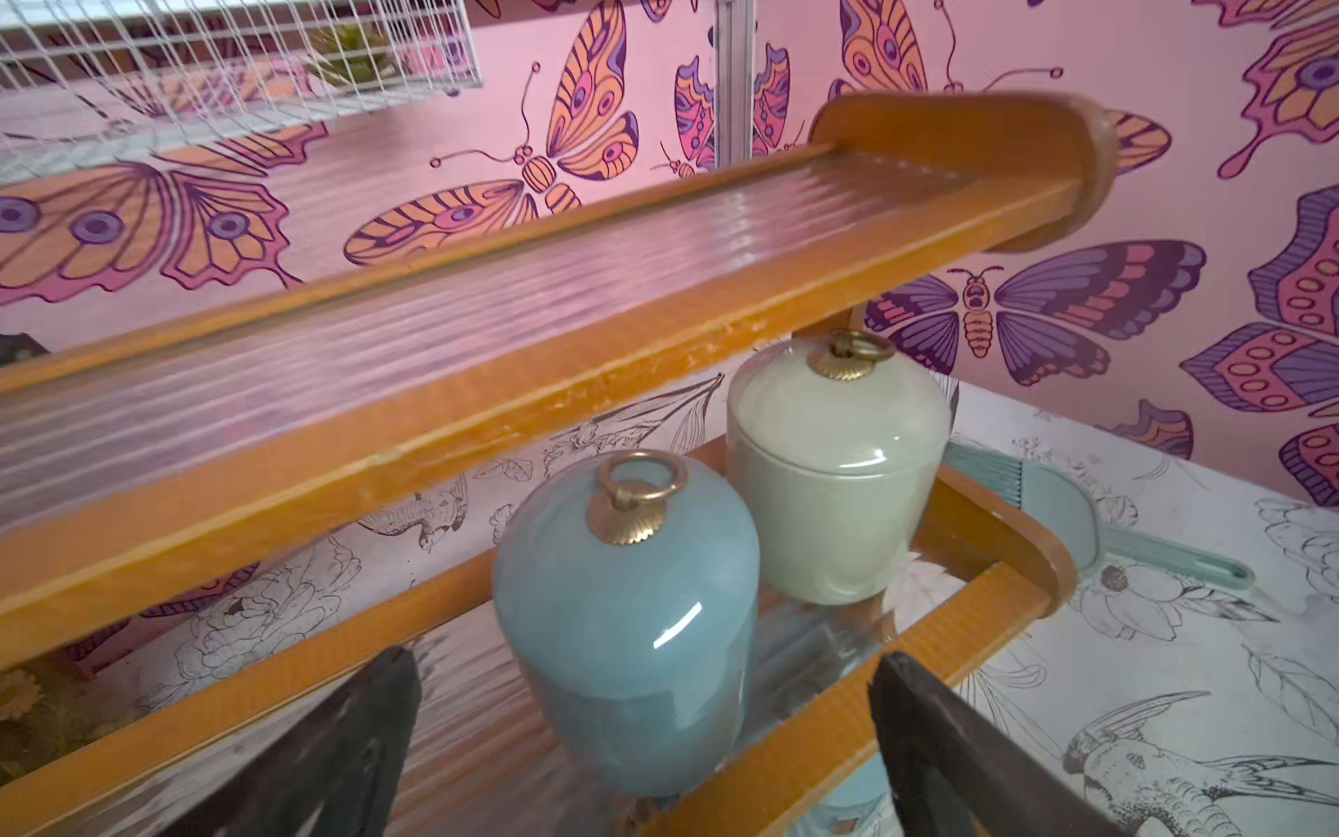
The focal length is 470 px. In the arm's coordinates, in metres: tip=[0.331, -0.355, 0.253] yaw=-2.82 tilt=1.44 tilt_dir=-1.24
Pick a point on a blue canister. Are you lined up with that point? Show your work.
Blue canister: pixel (630, 616)
Spot straight below the gripper: (678, 828)
Offset right in the picture ~ -0.005 m
Offset up in the picture ~ 0.017 m
Picture right, in the arm's axes = (cos(yaw), sin(yaw)) = (cos(-2.82), sin(-2.82)) = (-0.949, -0.316)
Picture up, in the arm's axes = (-sin(yaw), cos(yaw)) = (0.316, -0.949)
Move = offset right * picture right + offset up * picture up = -0.005 * (-0.949, -0.316) + 0.017 * (0.316, -0.949) = (0.010, -0.015) m
New position = tip + move = (0.331, -0.355) + (0.010, -0.015) = (0.341, -0.370) m
Distance to move = sqrt(0.010**2 + (-0.015)**2) = 0.018 m
Lined up (within 0.02 m)? 0.018 < 0.02, so yes
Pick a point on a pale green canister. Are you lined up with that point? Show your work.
Pale green canister: pixel (834, 499)
Spot straight below the gripper: (678, 828)
Offset right in the picture ~ 0.059 m
Offset up in the picture ~ 0.061 m
Picture right, in the arm's axes = (cos(yaw), sin(yaw)) = (cos(-2.82), sin(-2.82)) = (-0.949, -0.316)
Picture up, in the arm's axes = (-sin(yaw), cos(yaw)) = (0.316, -0.949)
Move = offset right * picture right + offset up * picture up = 0.059 * (-0.949, -0.316) + 0.061 * (0.316, -0.949) = (-0.037, -0.077) m
New position = tip + move = (0.331, -0.355) + (-0.037, -0.077) = (0.294, -0.432) m
Distance to move = sqrt((-0.037)**2 + (-0.077)**2) = 0.085 m
Lined up (within 0.02 m)? 0.085 >= 0.02, so no
